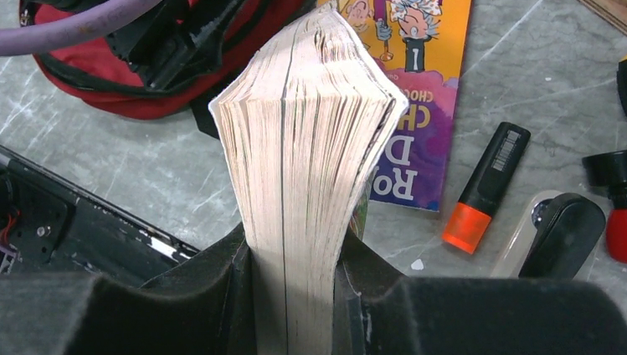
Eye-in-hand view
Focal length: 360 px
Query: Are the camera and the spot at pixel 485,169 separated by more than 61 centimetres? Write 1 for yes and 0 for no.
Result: 0
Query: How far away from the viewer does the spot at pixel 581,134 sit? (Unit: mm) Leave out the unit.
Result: 277
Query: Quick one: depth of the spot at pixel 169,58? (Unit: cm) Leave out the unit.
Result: 23.9
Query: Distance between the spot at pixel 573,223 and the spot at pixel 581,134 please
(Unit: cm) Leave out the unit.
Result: 9.3
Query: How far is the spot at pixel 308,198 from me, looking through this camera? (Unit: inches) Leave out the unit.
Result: 3.7
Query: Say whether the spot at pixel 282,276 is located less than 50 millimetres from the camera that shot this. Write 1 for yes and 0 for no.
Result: 0
